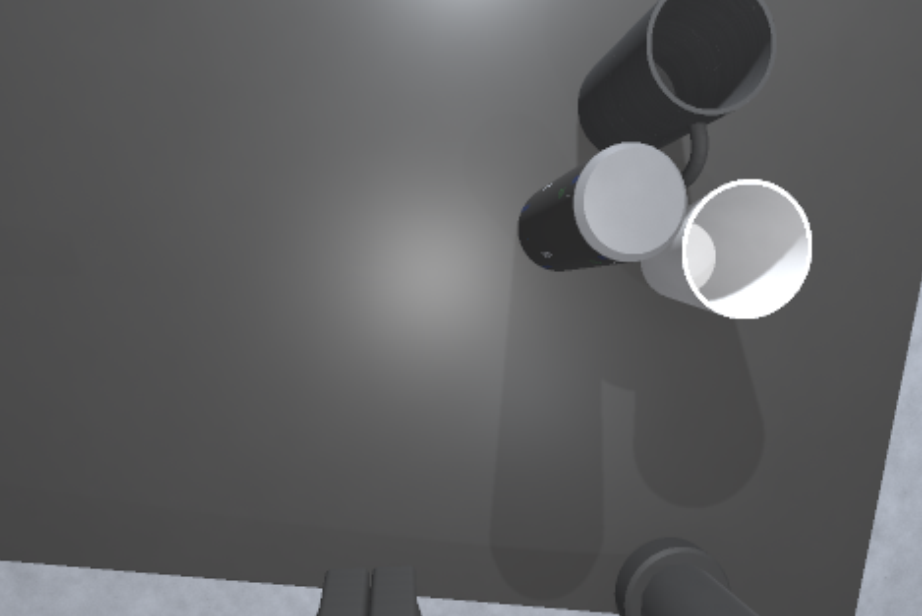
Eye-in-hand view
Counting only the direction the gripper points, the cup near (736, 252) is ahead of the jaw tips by 12.1in.
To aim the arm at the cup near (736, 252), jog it 10.2in right and 0.8in up.
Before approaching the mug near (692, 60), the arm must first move 8.4in right and 6.1in up.
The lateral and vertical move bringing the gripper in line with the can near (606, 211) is 4.7in right and 2.4in up.
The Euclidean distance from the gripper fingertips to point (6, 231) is 16.2in.
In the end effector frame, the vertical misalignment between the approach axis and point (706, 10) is 7.0in up.
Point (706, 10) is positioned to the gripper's right.
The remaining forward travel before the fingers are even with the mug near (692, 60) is 12.9in.
